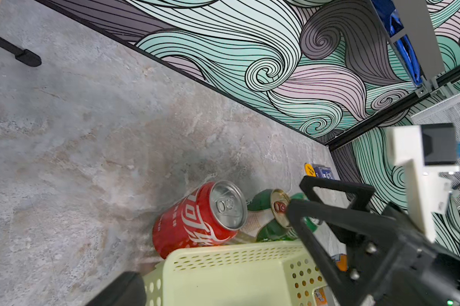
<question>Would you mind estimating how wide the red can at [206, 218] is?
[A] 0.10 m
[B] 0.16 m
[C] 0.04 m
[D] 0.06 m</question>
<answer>D</answer>
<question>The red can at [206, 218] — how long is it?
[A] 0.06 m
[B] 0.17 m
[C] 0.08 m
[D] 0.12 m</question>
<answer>D</answer>
